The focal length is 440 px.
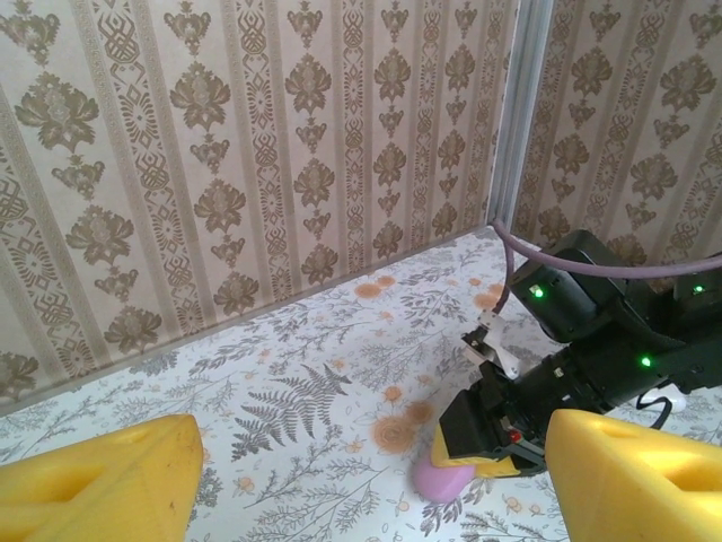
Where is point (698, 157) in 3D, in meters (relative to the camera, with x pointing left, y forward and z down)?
(-0.477, 0.621, -0.163)

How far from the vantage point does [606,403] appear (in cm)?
31.7

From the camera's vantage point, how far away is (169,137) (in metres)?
0.50

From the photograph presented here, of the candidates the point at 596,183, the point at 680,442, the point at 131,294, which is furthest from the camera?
the point at 596,183

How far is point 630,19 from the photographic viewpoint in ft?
2.09

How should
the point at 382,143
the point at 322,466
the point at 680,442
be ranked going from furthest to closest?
the point at 382,143 → the point at 322,466 → the point at 680,442

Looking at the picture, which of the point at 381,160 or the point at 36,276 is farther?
the point at 381,160

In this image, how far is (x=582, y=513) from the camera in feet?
0.25

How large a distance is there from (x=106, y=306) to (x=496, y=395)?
468mm

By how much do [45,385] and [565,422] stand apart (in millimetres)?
632

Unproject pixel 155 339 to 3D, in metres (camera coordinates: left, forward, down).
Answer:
(0.286, 0.596, 0.092)

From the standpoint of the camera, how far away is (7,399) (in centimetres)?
51.2

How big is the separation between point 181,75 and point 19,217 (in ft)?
0.74

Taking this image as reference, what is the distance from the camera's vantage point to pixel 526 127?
2.688 ft

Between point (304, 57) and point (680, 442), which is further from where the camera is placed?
point (304, 57)

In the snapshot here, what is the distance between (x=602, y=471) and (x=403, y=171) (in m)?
0.70

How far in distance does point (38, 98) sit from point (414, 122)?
0.49 m

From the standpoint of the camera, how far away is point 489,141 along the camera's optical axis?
83.5cm

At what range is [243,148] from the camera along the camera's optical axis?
55.8 centimetres

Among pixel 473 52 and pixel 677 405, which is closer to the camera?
pixel 677 405

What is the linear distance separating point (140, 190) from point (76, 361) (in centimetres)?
23.4

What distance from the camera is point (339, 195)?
0.68 m

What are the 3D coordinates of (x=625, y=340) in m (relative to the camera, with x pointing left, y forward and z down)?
(-0.181, 0.303, 0.048)
